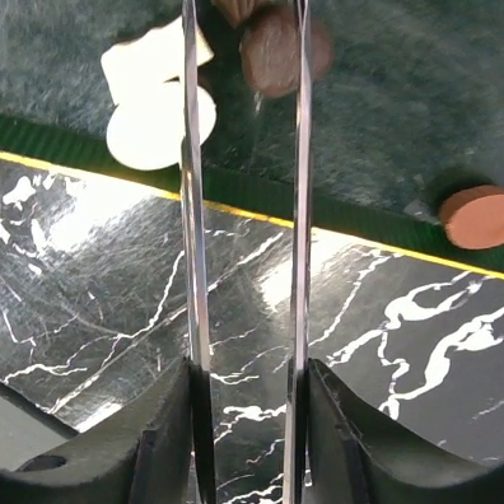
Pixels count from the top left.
### Looking at this frame, how far are the fingertips from the black gold-rimmed rectangular tray at (x=448, y=87), in cm?
13.7 cm

